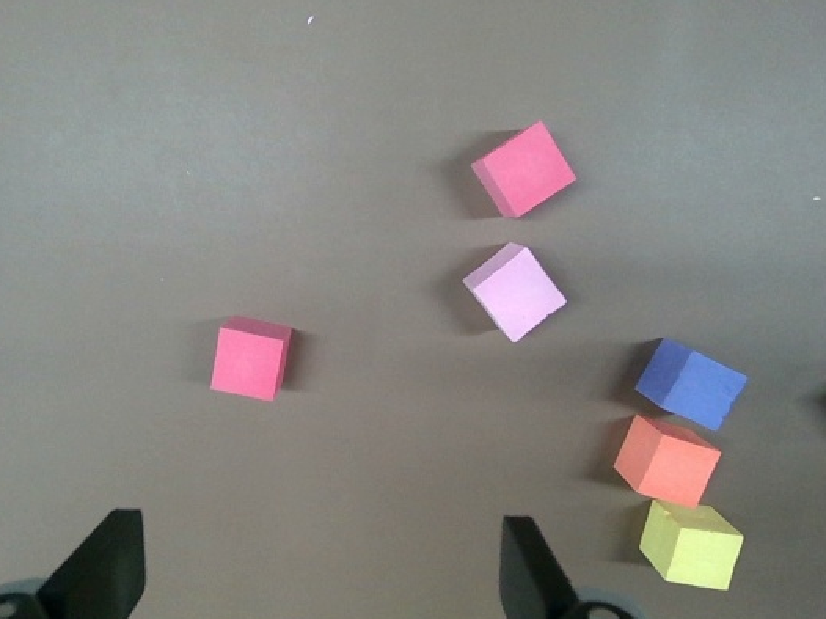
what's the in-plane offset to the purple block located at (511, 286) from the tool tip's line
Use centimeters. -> Right by 14.2 centimetres; up by 5.7 centimetres.
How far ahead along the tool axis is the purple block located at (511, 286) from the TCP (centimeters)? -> 38.0 centimetres.
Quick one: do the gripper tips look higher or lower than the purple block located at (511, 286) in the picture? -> Lower.
